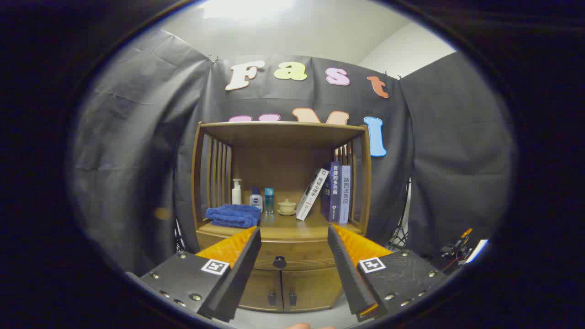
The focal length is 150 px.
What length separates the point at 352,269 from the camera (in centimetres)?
6.5

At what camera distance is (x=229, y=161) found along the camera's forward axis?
712mm

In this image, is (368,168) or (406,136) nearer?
(368,168)

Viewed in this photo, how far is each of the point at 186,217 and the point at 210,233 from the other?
0.503 m

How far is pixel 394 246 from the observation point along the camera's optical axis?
94.8 centimetres

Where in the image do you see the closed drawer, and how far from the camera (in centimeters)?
(292, 259), 38.3 centimeters

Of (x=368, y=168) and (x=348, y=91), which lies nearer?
(x=368, y=168)

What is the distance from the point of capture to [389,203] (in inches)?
33.44

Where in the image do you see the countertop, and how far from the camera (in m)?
[283, 227], 0.497 m

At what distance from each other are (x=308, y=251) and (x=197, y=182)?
421 mm

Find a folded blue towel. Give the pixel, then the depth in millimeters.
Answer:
(233, 215), 449 millimeters

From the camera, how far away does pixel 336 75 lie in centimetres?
87.5

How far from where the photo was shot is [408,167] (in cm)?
85.7

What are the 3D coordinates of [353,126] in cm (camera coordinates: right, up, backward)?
(18.4, 16.0, -43.4)

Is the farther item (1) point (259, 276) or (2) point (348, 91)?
(2) point (348, 91)

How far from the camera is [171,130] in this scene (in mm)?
617

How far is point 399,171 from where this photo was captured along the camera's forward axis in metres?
0.846

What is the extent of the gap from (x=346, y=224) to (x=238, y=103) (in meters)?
0.959

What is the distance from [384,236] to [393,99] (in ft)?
4.045

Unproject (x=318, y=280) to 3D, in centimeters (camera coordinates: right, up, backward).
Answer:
(7.7, -43.1, -37.0)
